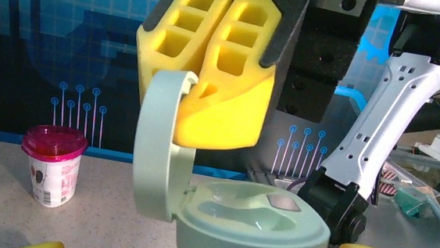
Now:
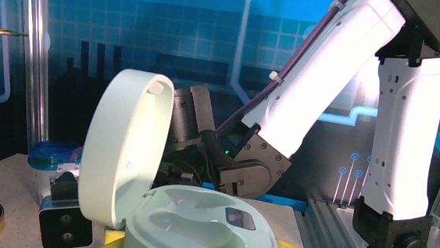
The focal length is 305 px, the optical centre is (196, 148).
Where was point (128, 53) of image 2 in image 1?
[49, 7]
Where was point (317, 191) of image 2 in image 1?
[256, 162]
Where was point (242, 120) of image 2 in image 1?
moved
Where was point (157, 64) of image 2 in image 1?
[85, 23]
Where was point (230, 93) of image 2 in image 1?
hidden
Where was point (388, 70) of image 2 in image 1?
moved
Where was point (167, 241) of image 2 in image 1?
moved
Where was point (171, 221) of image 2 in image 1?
moved
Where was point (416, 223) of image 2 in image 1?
moved
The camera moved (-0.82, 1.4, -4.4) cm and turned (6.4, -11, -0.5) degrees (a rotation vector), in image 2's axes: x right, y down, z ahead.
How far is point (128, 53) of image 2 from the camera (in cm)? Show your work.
Same point in image 1: (49, 7)
Lens distortion: small
With the camera's turn undone = (49, 7) rotated by (-6.4, 11, 0.5) degrees = (121, 53)
Parallax in x = 121 - 128 = -7 px, too small to triangulate
Depth by eye ≈ 73.2 cm
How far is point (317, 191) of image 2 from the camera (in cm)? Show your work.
Same point in image 1: (256, 162)
Lens distortion: small
With the camera's turn undone = (256, 162) rotated by (-6.4, 11, 0.5) degrees = (321, 199)
Parallax in y = 199 - 191 = 8 px, too small to triangulate
Depth by eye ≈ 74.1 cm
